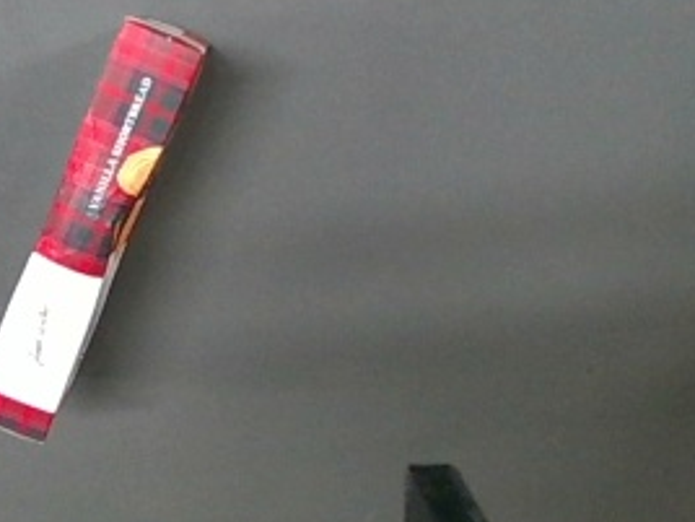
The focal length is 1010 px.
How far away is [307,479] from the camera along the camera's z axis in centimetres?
59.9

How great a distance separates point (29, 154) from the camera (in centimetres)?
53.1

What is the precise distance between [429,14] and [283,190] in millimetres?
123

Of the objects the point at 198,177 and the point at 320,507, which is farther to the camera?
the point at 320,507

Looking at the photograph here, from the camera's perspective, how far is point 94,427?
0.572 meters

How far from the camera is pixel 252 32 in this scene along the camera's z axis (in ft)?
1.740

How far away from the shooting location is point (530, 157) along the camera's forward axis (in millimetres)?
568

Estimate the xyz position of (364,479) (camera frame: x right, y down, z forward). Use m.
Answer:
(0.007, 0.124, 0.607)

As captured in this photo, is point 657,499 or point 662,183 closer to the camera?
point 662,183

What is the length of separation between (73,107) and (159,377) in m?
0.160

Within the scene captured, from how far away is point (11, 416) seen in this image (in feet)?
1.602

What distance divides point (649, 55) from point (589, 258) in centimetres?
11.4

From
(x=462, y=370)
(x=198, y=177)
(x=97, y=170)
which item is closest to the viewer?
(x=97, y=170)

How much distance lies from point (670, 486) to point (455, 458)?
0.393 ft

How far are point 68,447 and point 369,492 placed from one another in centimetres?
17.7

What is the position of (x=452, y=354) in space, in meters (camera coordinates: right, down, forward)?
(0.056, 0.051, 0.591)

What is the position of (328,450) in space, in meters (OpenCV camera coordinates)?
(-0.013, 0.107, 0.597)

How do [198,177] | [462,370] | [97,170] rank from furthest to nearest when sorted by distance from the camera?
[462,370], [198,177], [97,170]

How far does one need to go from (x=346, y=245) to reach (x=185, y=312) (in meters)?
0.097

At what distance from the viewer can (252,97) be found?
0.539m

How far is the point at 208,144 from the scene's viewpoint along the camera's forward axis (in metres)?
0.543

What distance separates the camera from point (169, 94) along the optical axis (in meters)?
0.459

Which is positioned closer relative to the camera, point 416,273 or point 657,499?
point 416,273
